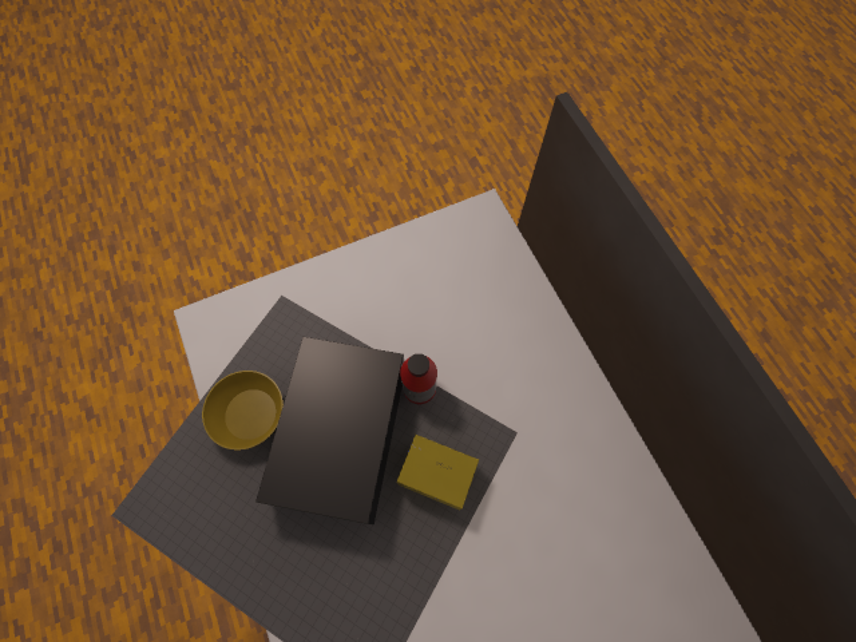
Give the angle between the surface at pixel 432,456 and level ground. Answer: 0 degrees
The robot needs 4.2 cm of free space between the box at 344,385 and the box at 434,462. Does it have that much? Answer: nope
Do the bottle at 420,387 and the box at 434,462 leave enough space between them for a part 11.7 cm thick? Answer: nope
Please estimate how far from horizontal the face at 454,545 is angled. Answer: 2 degrees
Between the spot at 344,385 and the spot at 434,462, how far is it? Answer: 16.7 cm
